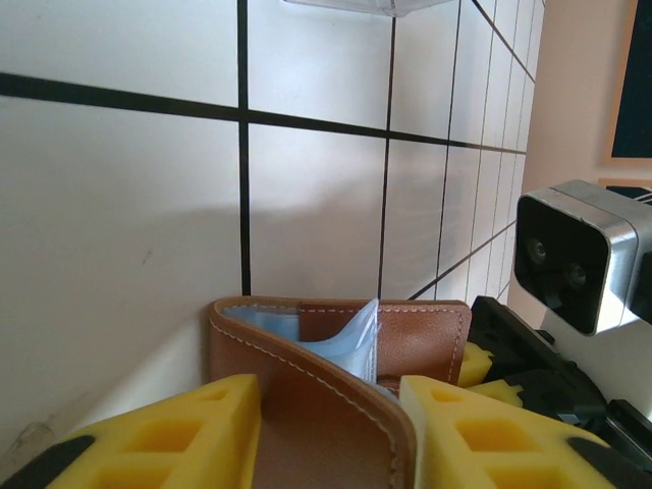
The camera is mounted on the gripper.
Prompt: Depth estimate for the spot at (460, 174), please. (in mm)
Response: approx. 320 mm

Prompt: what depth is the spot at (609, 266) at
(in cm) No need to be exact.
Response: approx. 12 cm

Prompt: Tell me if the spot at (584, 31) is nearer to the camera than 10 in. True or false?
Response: false

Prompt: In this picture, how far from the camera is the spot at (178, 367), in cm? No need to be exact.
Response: approx. 11 cm

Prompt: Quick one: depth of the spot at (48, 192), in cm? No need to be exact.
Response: approx. 8 cm

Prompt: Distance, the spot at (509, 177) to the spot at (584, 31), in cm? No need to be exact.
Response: approx. 27 cm

